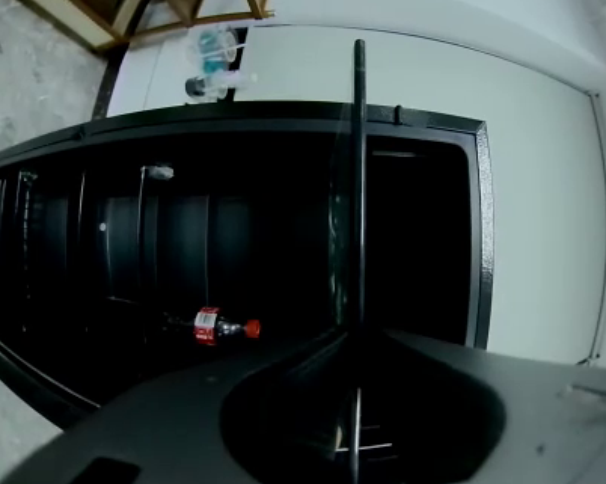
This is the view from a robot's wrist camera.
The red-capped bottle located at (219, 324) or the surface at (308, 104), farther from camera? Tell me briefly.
Farther: the red-capped bottle located at (219, 324)
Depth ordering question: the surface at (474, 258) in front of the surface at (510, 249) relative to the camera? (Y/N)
Y
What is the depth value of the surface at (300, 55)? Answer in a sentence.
The depth is 757 mm.
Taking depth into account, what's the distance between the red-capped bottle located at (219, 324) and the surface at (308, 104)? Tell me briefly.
Just about 333 mm.
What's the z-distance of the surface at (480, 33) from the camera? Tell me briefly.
574 mm or so.
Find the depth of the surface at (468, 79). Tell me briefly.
Somewhere near 693 mm.
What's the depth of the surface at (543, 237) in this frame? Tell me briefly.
704 mm, roughly.
